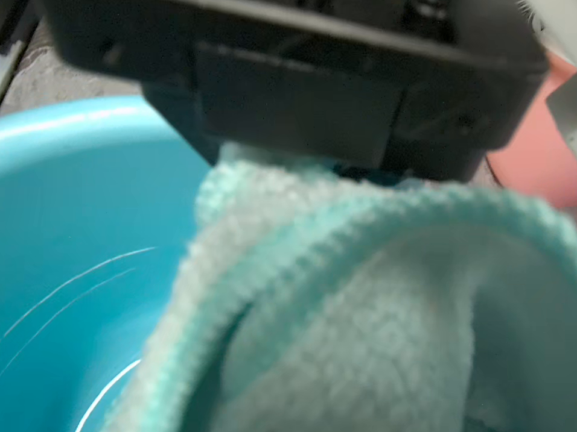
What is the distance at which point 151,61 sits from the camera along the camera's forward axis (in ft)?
0.19

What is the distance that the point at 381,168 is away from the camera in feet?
0.20

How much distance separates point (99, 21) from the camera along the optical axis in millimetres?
55

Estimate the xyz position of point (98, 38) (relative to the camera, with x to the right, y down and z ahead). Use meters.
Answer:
(-0.023, -0.021, 0.056)

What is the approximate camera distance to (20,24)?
293 mm

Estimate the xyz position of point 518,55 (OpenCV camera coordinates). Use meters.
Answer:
(0.031, -0.020, 0.048)

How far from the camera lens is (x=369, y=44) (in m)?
0.05

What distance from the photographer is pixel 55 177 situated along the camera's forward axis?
13.2 centimetres

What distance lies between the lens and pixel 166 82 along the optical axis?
60 mm

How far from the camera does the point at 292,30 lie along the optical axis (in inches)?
2.01

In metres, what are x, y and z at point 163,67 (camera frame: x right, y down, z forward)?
(-0.016, -0.019, 0.058)

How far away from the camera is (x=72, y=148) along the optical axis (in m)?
0.13
